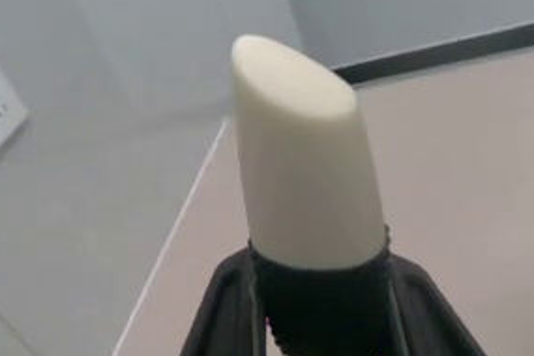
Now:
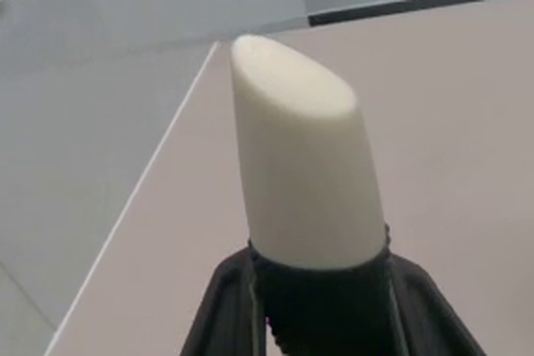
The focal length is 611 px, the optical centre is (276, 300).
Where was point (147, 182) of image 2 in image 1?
[164, 261]
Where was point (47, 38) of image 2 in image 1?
[66, 143]
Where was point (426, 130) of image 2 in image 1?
[421, 197]
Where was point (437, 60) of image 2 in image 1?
[430, 128]
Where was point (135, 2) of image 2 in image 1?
[146, 98]
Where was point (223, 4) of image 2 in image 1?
[230, 86]
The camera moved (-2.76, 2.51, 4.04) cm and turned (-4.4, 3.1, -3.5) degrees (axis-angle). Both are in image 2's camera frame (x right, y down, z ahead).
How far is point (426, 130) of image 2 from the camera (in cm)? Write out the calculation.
In image 1: (421, 197)
Lens distortion: small
Corrected for the turn = (421, 197) rotated by (4.4, -3.1, 3.5) degrees = (396, 158)
Shift in x = 396 − 426 = -30 px
Pixels from centre = 396 − 276 = 120 px
Depth = (focal length × move right − pixels from centre × move ahead) ÷ shift = (611 × (-2.76) − 120 × 4.04) ÷ (-30) = (-1686.36 − 484.8) ÷ (-30) = -2171.16 ÷ (-30) = 72.4 cm
